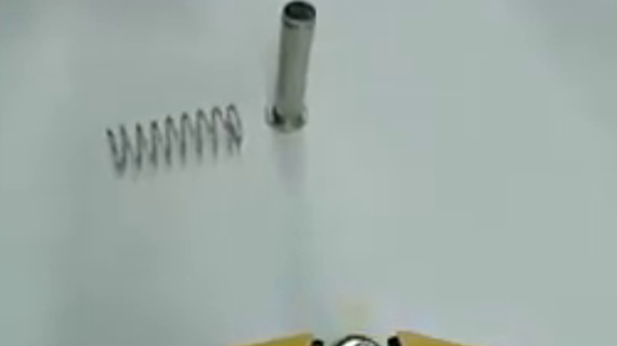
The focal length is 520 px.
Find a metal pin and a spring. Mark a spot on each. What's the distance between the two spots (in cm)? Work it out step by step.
Metal pin: at (285, 114), depth ≈ 20.8 cm
Spring: at (171, 139), depth ≈ 20.0 cm
Difference in the image plane ≈ 4.6 cm
Depth difference = 20.8 − 20.0 = 0.8 cm
Straight-line distance = √(difference in the image plane² + depth difference²) = √(4.6² + 0.8²) = 4.7 cm
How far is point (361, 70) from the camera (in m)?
0.238
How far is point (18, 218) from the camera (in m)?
0.166
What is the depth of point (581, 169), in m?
0.223
